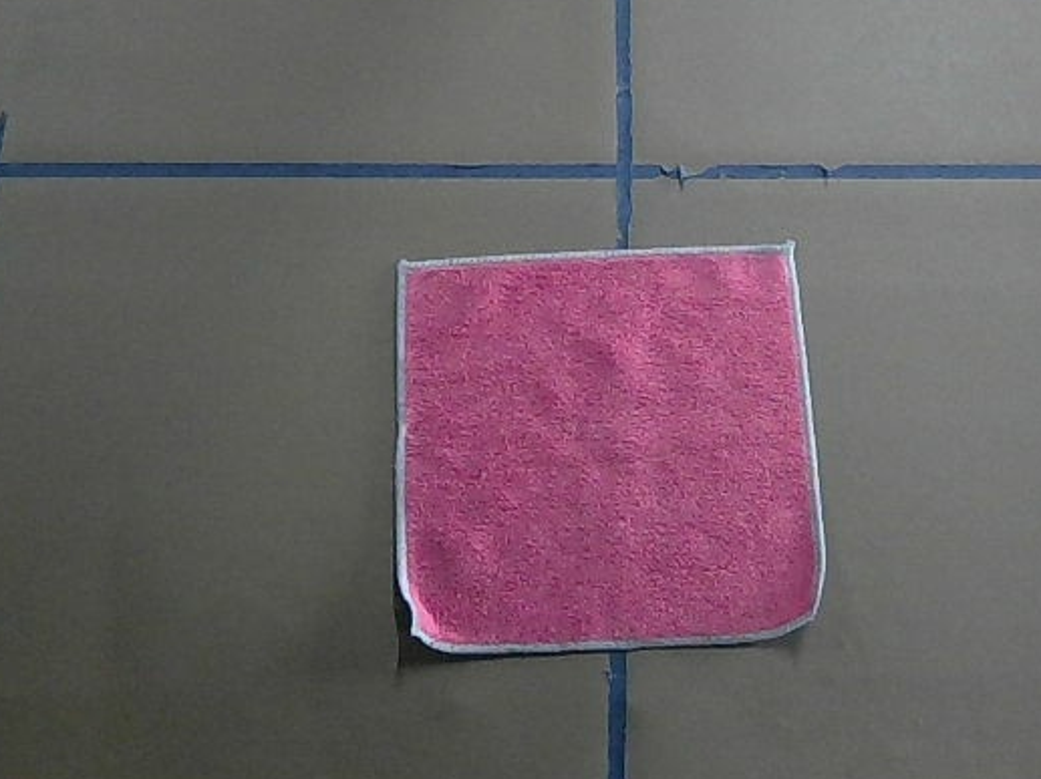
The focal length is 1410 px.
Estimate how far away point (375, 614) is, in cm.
79.6
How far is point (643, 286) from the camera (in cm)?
86.3
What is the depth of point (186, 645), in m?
0.790
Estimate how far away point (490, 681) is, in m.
0.786
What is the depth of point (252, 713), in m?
0.777
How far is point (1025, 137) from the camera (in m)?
0.905
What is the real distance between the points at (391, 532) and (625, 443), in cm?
14.4
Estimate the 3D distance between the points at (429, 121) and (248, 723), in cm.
38.4
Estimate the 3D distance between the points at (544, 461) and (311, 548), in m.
0.143
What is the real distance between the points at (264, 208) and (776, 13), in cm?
35.8
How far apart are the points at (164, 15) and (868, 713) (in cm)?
63.2
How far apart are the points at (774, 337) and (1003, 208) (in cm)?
17.3
